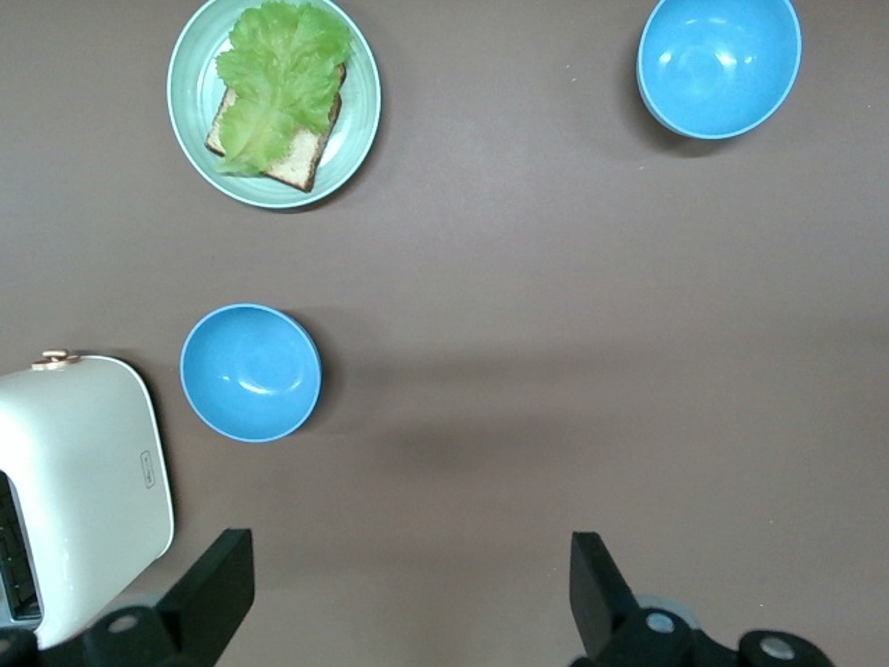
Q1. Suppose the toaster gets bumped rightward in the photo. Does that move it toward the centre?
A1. yes

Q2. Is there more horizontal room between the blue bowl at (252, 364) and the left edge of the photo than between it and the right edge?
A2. no

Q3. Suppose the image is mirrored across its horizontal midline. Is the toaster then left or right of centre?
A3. left

